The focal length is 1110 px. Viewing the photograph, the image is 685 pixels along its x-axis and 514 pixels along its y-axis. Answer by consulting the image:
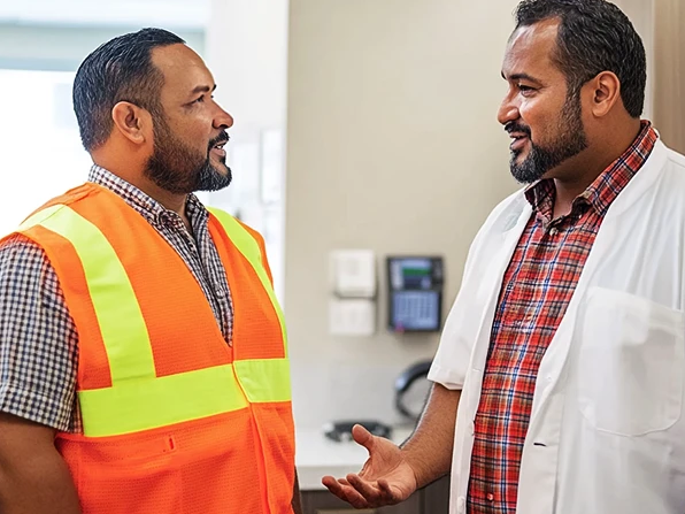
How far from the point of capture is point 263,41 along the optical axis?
144 inches

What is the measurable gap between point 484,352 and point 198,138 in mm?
607

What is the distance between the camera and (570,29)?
5.93ft

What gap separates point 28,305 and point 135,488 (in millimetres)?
313

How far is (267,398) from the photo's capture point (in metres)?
1.86

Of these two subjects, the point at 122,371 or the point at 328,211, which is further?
the point at 328,211

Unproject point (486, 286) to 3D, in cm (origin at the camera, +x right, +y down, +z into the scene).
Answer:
(25, 5, 195)

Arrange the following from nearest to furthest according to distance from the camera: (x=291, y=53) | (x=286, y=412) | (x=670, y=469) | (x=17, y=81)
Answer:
(x=670, y=469), (x=286, y=412), (x=291, y=53), (x=17, y=81)

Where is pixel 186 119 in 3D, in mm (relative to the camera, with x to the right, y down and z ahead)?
(-265, -235, 1900)

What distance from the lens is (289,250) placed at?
327cm

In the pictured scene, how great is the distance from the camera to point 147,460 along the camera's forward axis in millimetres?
1669

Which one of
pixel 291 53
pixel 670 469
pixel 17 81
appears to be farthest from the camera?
pixel 17 81

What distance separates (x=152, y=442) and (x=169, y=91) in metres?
0.59

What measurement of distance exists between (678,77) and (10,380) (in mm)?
2165

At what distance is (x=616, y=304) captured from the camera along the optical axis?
1.67m

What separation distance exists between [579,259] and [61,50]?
795 centimetres

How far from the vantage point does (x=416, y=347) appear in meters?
3.35

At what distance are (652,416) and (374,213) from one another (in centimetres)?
177

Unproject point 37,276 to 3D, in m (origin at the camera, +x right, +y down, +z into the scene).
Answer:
(-0.44, 0.03, 1.61)

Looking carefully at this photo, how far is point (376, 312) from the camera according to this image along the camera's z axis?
334cm

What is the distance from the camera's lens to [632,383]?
5.38 feet

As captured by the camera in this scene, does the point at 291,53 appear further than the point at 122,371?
Yes
